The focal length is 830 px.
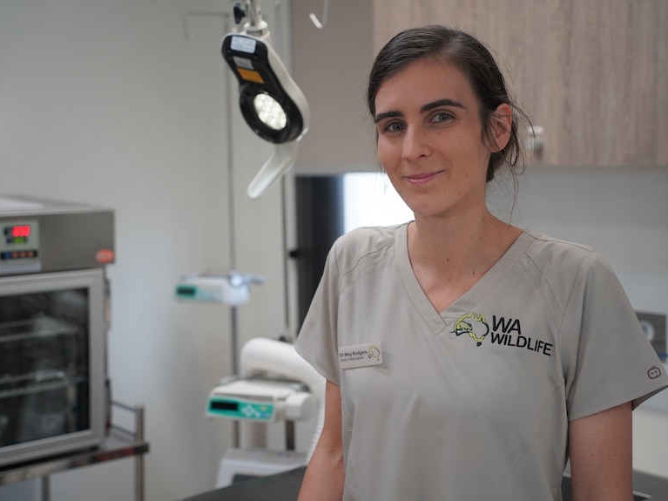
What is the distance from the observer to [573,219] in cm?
222

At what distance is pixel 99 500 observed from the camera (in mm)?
2932

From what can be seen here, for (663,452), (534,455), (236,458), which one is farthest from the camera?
(236,458)

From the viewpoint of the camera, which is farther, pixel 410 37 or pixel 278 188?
pixel 278 188

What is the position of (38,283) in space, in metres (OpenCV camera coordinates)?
(-0.74, 0.08, 2.11)

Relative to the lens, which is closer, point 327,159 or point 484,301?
point 484,301

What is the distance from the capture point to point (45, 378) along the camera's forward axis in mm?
2244

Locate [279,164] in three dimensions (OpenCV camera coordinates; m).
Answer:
(-0.10, -0.16, 1.52)

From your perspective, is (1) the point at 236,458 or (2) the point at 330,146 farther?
(2) the point at 330,146

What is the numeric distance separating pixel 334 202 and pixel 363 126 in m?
0.48

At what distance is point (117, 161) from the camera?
2.92 meters

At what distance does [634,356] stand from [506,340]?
0.16 m

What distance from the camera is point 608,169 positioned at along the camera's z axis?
2132 millimetres

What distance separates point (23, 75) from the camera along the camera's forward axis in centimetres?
271

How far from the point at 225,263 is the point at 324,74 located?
0.81 m

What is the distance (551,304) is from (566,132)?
32.1 inches

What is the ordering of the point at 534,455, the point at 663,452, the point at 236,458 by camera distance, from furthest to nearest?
the point at 236,458 > the point at 663,452 > the point at 534,455

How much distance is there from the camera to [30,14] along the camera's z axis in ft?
8.90

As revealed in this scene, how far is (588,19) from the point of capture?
1743mm

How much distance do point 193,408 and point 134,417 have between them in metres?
0.23

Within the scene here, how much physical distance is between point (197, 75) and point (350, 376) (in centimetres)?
210

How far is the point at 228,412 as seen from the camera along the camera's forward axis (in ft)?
7.56

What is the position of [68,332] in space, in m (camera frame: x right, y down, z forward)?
(-0.72, 0.22, 2.26)
